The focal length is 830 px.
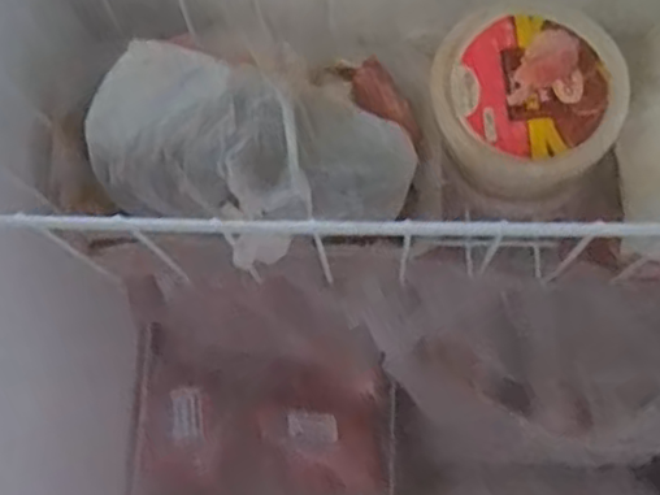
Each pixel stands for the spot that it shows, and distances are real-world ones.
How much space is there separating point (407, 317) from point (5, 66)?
356 millimetres

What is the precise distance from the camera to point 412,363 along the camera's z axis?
0.698 metres

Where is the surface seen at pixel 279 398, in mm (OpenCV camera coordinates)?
(-46, 140, 777)

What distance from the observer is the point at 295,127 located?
0.475m

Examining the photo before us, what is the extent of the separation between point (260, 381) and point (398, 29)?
351 mm

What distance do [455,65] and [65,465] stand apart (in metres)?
0.446

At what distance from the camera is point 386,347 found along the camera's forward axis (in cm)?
67.3

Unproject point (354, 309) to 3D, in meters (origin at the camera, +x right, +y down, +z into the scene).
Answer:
(0.019, 0.049, 0.655)

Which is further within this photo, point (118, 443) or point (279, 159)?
point (118, 443)

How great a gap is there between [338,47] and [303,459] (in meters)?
0.368

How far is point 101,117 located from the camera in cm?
49.7

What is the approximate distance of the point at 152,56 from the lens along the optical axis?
1.642 feet

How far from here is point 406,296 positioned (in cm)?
68.5

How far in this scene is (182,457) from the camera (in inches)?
30.28

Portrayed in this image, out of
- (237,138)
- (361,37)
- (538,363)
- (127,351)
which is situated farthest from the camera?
(127,351)

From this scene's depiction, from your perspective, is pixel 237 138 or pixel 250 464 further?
pixel 250 464

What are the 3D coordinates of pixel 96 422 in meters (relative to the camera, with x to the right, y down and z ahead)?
(-0.207, 0.156, 0.758)

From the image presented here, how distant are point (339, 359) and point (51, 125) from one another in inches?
13.65

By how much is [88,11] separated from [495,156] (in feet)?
0.919

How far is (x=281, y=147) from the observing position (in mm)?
466

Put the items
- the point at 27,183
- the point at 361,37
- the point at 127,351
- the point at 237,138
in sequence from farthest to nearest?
the point at 127,351 > the point at 361,37 > the point at 27,183 > the point at 237,138
